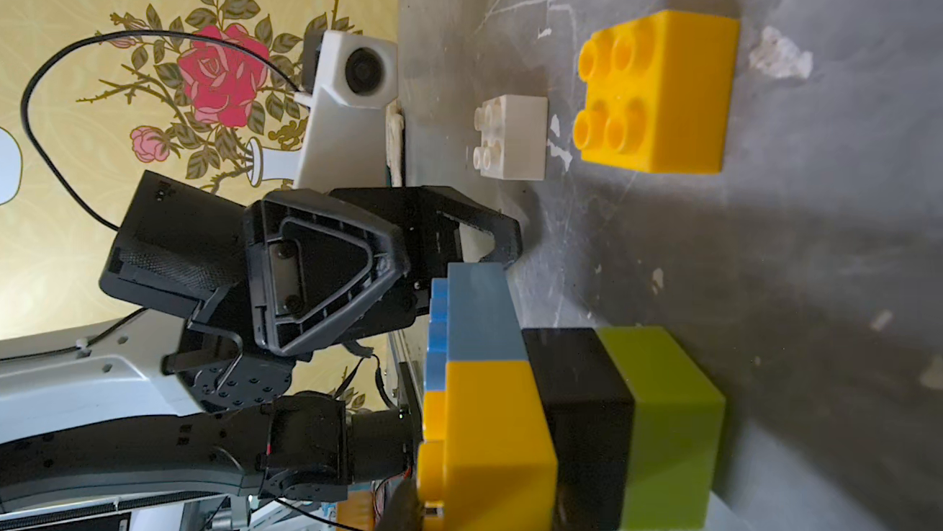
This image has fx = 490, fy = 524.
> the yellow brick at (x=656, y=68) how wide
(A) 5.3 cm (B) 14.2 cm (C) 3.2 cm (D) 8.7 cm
C
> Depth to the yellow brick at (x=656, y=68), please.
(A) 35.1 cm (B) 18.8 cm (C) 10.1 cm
C
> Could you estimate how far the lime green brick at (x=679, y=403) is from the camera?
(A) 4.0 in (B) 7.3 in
A
